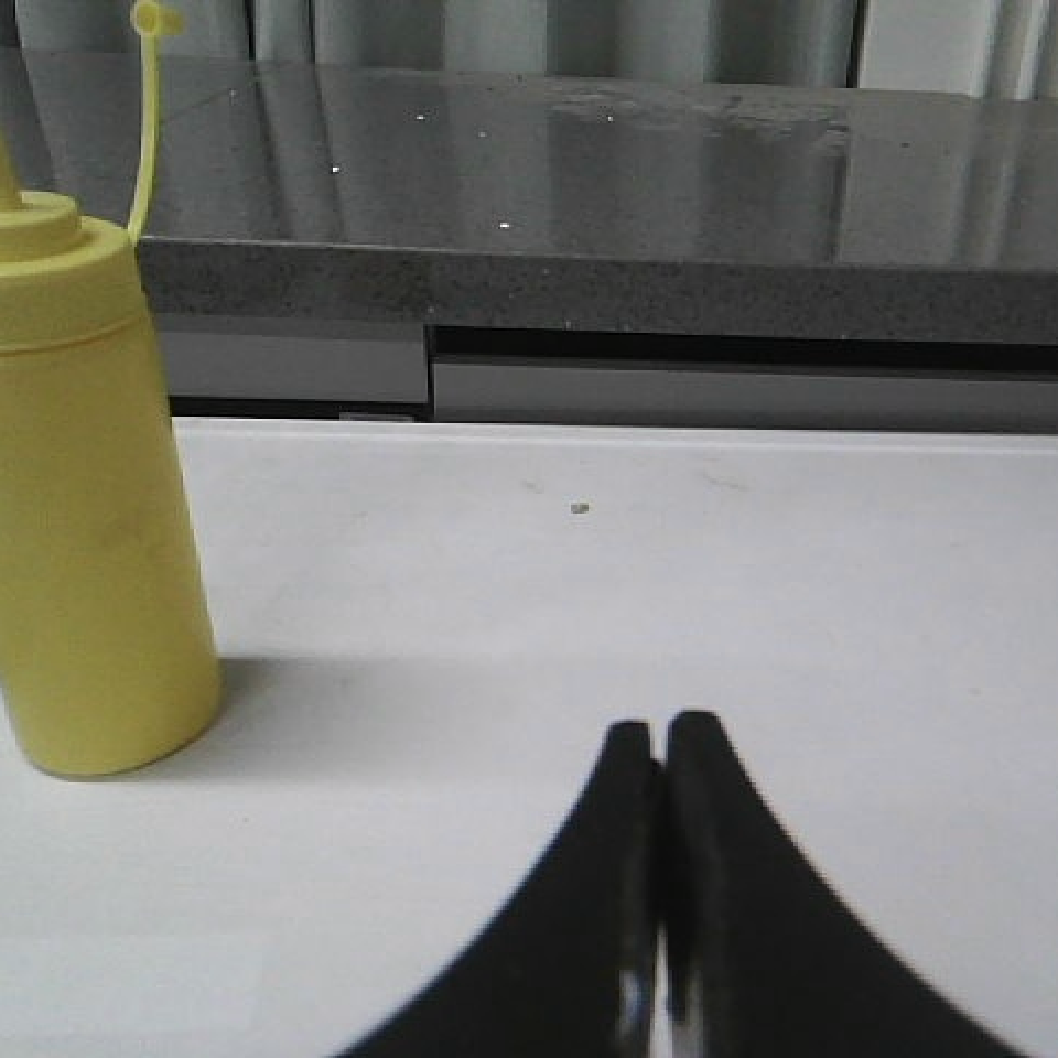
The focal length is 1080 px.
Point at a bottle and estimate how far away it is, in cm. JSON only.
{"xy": [82, 578], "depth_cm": 31.1}
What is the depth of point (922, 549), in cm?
49.2
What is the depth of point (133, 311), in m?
0.30
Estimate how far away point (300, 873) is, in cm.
31.7
